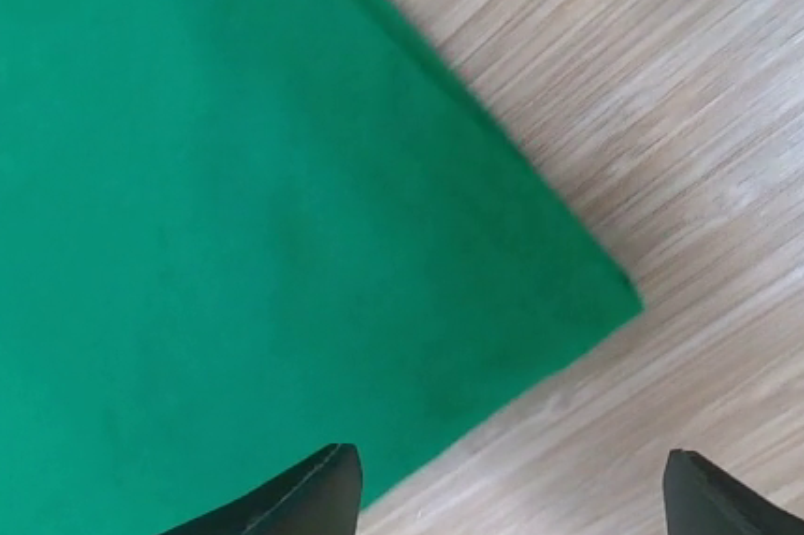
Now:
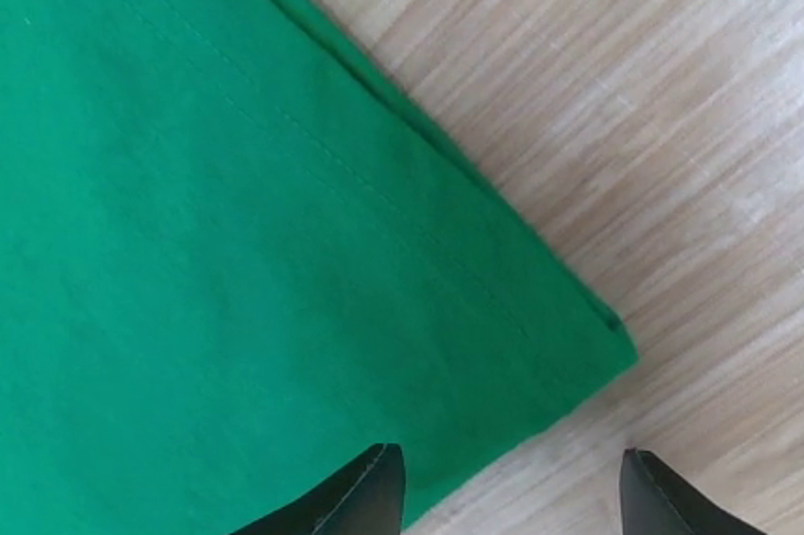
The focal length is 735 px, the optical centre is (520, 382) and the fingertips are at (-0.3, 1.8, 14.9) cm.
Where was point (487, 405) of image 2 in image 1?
[513, 352]
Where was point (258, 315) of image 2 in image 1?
[322, 263]
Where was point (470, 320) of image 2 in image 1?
[504, 277]
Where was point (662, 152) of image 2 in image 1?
[670, 145]
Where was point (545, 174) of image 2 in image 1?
[574, 159]
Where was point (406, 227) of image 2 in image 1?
[456, 196]
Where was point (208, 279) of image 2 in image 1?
[281, 230]
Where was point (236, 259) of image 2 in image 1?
[307, 214]
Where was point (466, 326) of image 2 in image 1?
[501, 281]
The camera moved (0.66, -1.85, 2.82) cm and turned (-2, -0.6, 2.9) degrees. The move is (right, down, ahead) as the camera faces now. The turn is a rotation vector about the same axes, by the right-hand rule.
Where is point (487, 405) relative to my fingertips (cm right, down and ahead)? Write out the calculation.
Same point in image 1: (513, 352)
Lens distortion: small
Without the rotation = (513, 352) rotated by (2, 0.6, -2.9) degrees = (519, 326)
Disparity in y = 326 − 405 = -79 px
Pixels from centre = 326 − 382 = -56 px
Depth = (focal length × move down − pixels from centre × move ahead) ÷ disparity = (735 × (-1.85) − (-56) × 2.82) ÷ (-79) = (-1359.75 − (-157.92)) ÷ (-79) = -1201.83 ÷ (-79) = 15.2 cm
Right of the camera = (x − centre x) × depth ÷ focal length = (487 − 520) × 15.2 ÷ 735 = -0.7 cm
Down from the camera = (y − centre y) × depth ÷ focal length = (405 − 382) × 15.2 ÷ 735 = 0.5 cm
Offset = (right, down, depth) − fingertips = (-0.7, 0.5, 15.2) − (-0.3, 1.8, 14.9) = (-0.4, -1.3, 0.3) cm
Between the fingers? maybe
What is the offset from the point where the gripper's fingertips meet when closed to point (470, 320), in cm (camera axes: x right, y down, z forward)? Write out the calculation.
Same point in image 1: (504, 277)
Lens distortion: small
Without the rotation = (504, 277) rotated by (2, 0.6, -2.9) degrees = (506, 251)
Disparity in y = 251 − 320 = -69 px
Pixels from centre = 251 − 382 = -131 px
Depth = (focal length × move down − pixels from centre × move ahead) ÷ disparity = (735 × (-1.85) − (-131) × 2.82) ÷ (-69) = (-1359.75 − (-369.42)) ÷ (-69) = -990.33 ÷ (-69) = 14.4 cm
Right of the camera = (x − centre x) × depth ÷ focal length = (470 − 520) × 14.4 ÷ 735 = -1.0 cm
Down from the camera = (y − centre y) × depth ÷ focal length = (320 − 382) × 14.4 ÷ 735 = -1.2 cm
Offset = (right, down, depth) − fingertips = (-1.0, -1.2, 14.4) − (-0.3, 1.8, 14.9) = (-0.7, -3.0, -0.5) cm
Between the fingers? no
